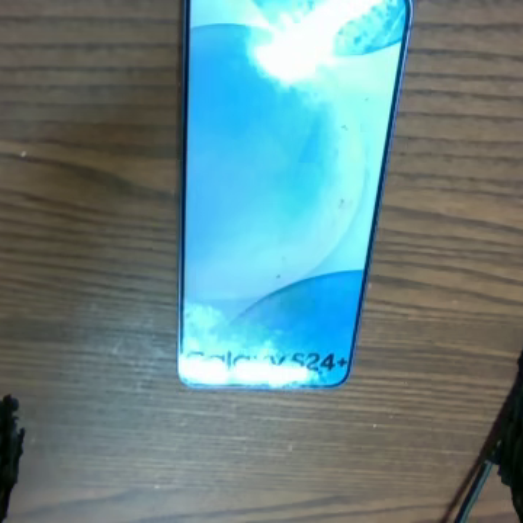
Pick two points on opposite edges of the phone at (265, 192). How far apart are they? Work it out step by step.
True span ≈ 7.5 cm
Endpoints: (181, 192), (380, 194)
Span in pixels = √((380 - 181)² + (194 - 192)²) = 199 px
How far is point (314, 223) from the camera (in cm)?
18.0
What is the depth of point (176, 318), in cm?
20.1
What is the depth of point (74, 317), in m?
0.196
